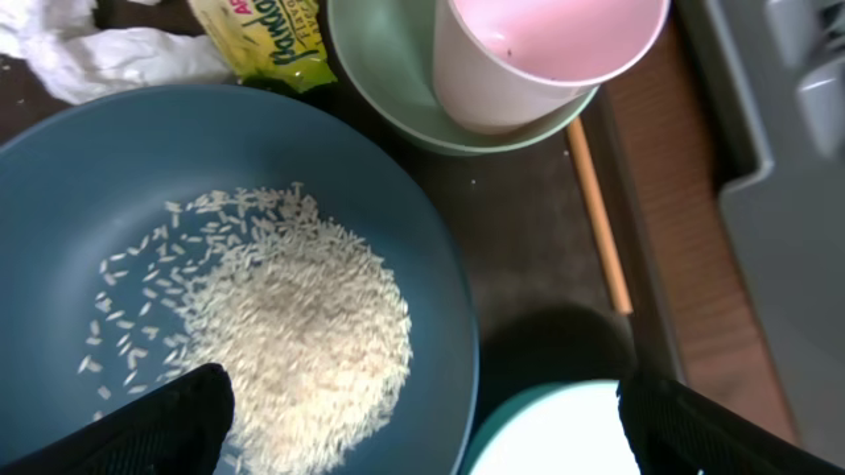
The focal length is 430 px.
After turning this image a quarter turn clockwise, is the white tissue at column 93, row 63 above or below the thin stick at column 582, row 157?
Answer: above
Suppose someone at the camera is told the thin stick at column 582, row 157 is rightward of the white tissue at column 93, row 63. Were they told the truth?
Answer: yes
